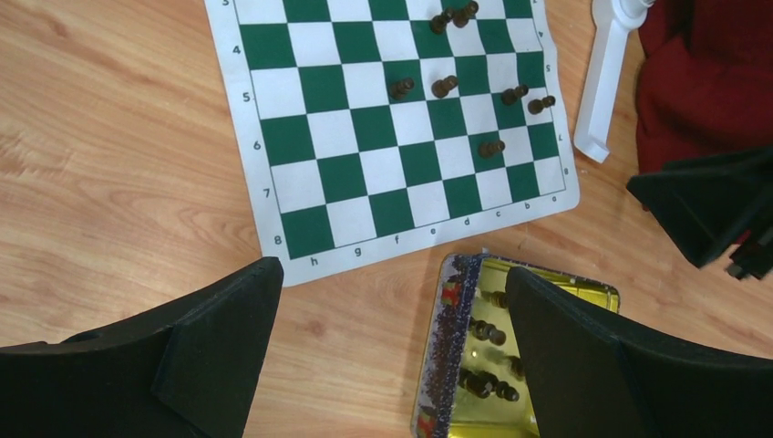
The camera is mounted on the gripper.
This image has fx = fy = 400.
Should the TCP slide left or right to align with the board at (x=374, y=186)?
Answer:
Left
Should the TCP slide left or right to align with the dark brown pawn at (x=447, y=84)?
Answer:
Right
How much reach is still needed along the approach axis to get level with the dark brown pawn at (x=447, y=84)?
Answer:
Approx. 233 millimeters
